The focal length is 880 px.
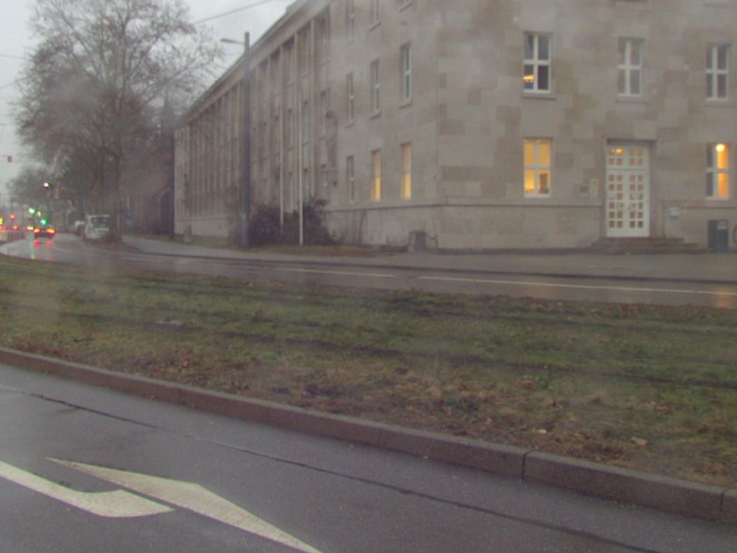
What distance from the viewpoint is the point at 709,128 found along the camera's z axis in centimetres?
3259

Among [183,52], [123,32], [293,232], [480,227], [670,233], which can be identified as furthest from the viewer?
[183,52]

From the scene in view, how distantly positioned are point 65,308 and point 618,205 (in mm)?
22495

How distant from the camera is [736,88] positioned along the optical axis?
32.9 m

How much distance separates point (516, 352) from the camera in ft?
30.6

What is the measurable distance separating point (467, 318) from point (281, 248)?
24.1 m

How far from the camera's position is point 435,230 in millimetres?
29546

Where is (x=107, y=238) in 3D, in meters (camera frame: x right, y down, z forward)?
(-16.23, -2.27, 53.53)

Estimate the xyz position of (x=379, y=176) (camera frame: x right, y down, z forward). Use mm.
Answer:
(376, -3872, 35128)

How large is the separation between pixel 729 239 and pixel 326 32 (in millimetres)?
20340

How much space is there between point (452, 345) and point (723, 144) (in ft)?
86.7

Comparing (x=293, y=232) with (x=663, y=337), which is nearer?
(x=663, y=337)

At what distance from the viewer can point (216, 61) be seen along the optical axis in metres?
54.5

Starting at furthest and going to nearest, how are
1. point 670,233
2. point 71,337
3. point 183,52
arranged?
1. point 183,52
2. point 670,233
3. point 71,337

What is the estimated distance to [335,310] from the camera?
46.6ft

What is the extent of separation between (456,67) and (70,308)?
722 inches

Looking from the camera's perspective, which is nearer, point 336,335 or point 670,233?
point 336,335

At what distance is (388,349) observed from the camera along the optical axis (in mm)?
9497

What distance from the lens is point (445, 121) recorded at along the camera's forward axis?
2919cm

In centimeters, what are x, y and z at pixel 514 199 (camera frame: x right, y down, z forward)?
(485, -254, 3017)

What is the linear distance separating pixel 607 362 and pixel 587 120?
23583 mm

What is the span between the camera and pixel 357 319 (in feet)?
42.4

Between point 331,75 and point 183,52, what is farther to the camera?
point 183,52
